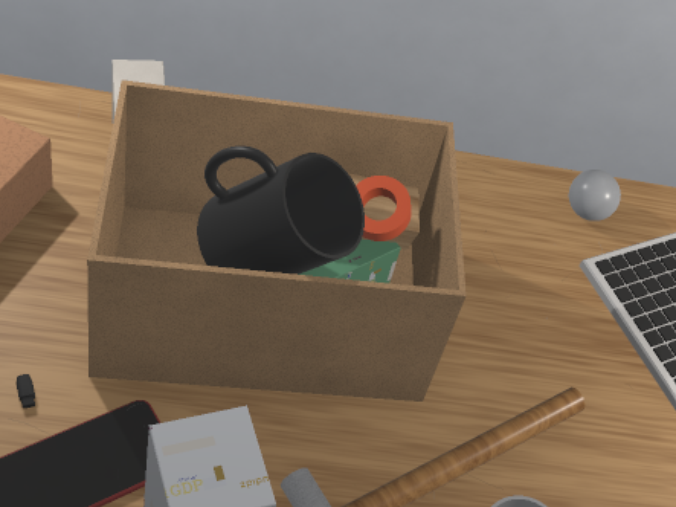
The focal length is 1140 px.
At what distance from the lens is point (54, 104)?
1.222 m

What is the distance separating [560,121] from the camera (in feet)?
5.260

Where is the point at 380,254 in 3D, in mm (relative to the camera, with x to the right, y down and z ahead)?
(40, 1, 1064)

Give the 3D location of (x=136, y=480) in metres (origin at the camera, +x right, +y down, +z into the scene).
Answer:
(-0.165, 0.187, 0.969)

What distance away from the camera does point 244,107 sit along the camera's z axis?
103.9 centimetres

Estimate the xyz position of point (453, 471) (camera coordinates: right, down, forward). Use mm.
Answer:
(102, 191, 1001)

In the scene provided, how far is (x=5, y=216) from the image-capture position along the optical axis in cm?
108.8

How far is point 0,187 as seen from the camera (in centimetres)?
105.6

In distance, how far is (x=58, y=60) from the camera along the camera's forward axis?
1.587m

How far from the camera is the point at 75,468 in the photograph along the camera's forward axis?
968 millimetres

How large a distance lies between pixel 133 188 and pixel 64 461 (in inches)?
11.16

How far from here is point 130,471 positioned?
97.3 cm

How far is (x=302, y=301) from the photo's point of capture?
3.085ft
